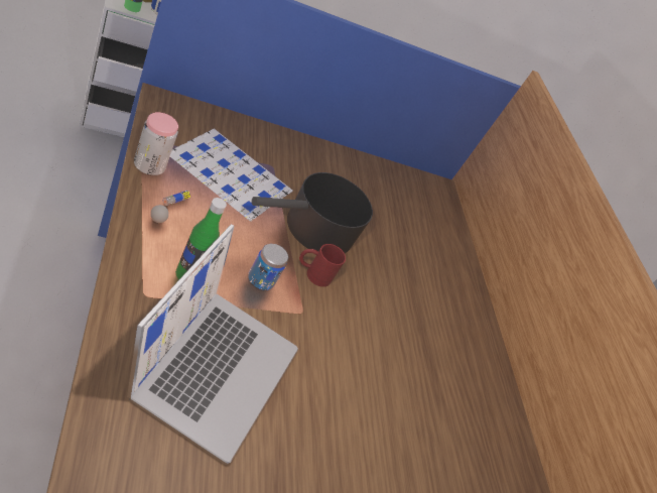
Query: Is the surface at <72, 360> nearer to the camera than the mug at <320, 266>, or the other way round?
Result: mug at <320, 266>
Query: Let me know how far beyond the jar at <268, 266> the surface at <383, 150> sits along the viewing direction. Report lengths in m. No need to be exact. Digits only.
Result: 0.7
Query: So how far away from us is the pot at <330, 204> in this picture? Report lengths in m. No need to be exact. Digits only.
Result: 1.8
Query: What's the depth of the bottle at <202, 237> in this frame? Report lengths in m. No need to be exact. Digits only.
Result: 1.4
